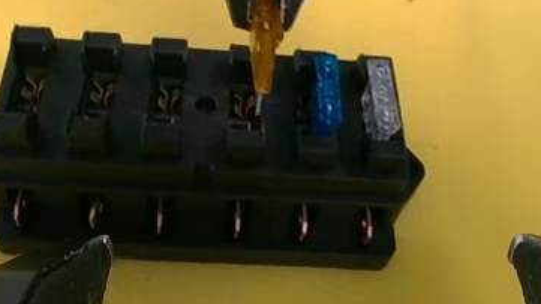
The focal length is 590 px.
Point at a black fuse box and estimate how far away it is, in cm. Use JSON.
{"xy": [141, 146], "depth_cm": 12.5}
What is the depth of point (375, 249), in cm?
13.8
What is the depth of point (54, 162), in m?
0.123
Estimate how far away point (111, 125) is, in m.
0.128
